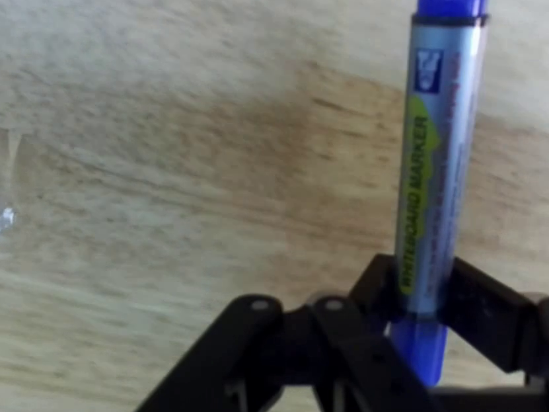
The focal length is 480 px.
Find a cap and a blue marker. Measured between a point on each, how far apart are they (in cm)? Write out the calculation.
Cap: pixel (421, 352), depth ~ 9.8 cm
Blue marker: pixel (437, 170), depth ~ 12.7 cm
Gap in the image plane ~ 4.1 cm
Depth gap = 12.7 - 9.8 = 2.9 cm
Distance = sqrt(gap in the image plane**2 + depth gap**2) = sqrt(4.1**2 + 2.9**2) = 5.0 cm
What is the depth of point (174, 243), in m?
0.189
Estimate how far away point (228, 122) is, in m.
0.174
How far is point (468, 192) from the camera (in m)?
0.189
